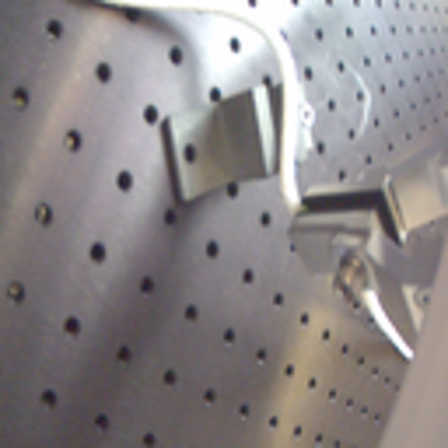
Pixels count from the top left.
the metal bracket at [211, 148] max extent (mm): 47
